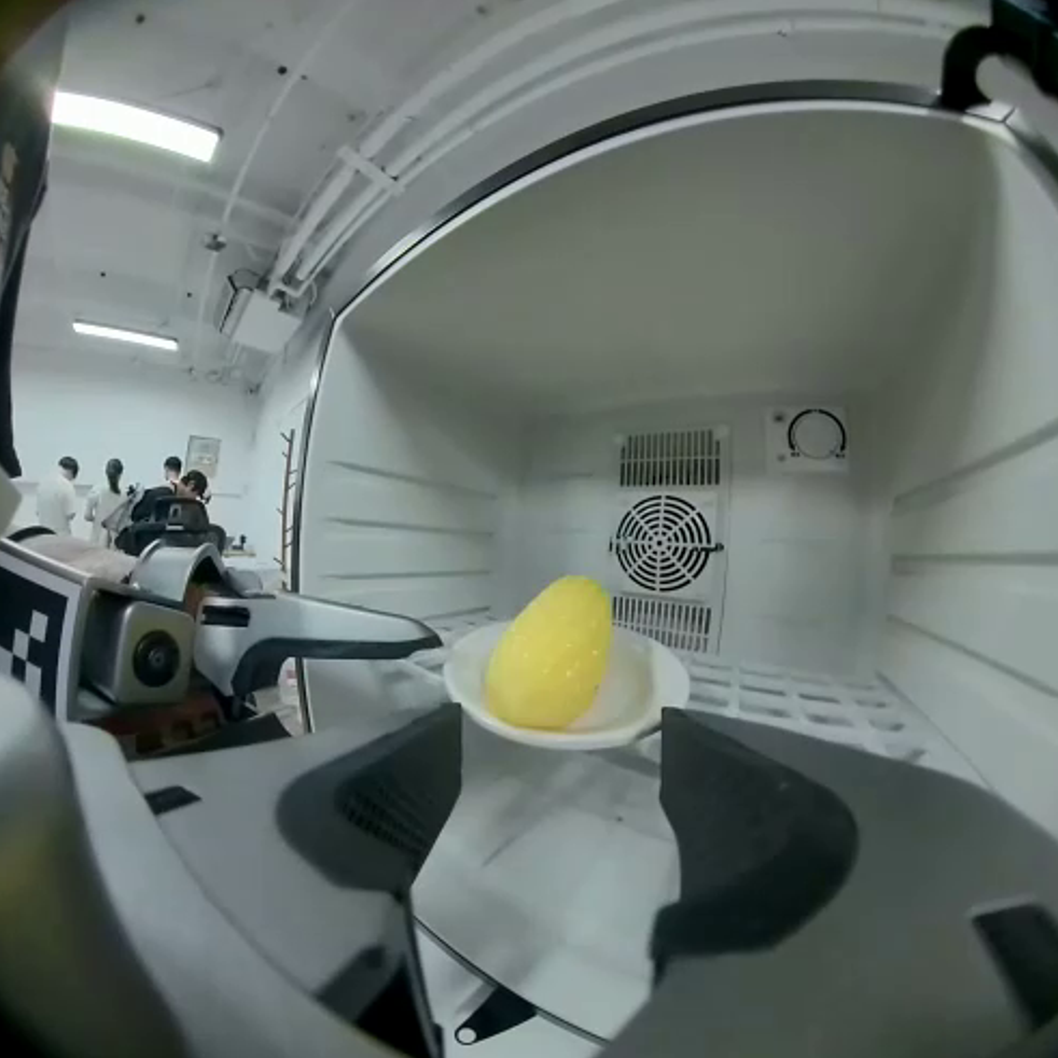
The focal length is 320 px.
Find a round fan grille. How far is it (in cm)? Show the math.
Position in the image: (664, 537)
Opposite edges: (629, 508), (697, 577)
Span in the image = √((697 - 629)² + (577 - 508)²) = 97 px
True span ≈ 8.2 cm
Distance = focal length · true span / span in the image = 320 · 8.2 / 97 = 27.1 cm
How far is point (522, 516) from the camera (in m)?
0.35
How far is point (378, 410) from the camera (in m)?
0.22
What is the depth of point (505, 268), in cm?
14.4
